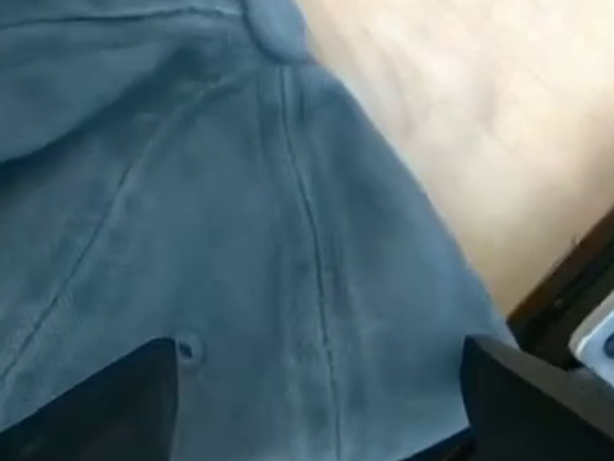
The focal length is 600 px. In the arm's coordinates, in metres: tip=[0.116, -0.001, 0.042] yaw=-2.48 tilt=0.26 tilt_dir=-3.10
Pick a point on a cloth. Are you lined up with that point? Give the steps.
Cloth: at (309, 383)
Going straight down, the gripper lands at: (275, 271)
Gap right in the image ≈ 0.006 m
Gap up in the image ≈ -0.024 m
Image right, in the arm's axes = (cos(yaw), sin(yaw)) = (cos(-2.48), sin(-2.48)) = (-0.789, -0.614)
Image up, in the arm's axes = (-sin(yaw), cos(yaw)) = (0.614, -0.789)
Move = gap right * image right + gap up * image up = 0.006 * (-0.789, -0.614) + (-0.024) * (0.614, -0.789) = (-0.019, 0.015) m
Target = tip + move = (0.116, -0.001) + (-0.019, 0.015) = (0.097, 0.014) m
Distance to move = sqrt((-0.019)^2 + 0.015^2) = 0.024 m
Lined up (within 0.02 m)? 0.024 >= 0.02, so no
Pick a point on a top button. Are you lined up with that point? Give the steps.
Top button: at (274, 13)
Going straight down, the gripper lands at: (275, 271)
Gap right in the image ≈ 0.003 m
Gap up in the image ≈ 0.053 m
Image right, in the arm's axes = (cos(yaw), sin(yaw)) = (cos(-2.48), sin(-2.48)) = (-0.789, -0.614)
Image up, in the arm's axes = (-sin(yaw), cos(yaw)) = (0.614, -0.789)
Move = gap right * image right + gap up * image up = 0.003 * (-0.789, -0.614) + 0.053 * (0.614, -0.789) = (0.030, -0.044) m
Target = tip + move = (0.116, -0.001) + (0.030, -0.044) = (0.146, -0.045) m
Distance to move = sqrt(0.030^2 + (-0.044)^2) = 0.053 m
Lined up (within 0.02 m)? 0.053 >= 0.02, so no
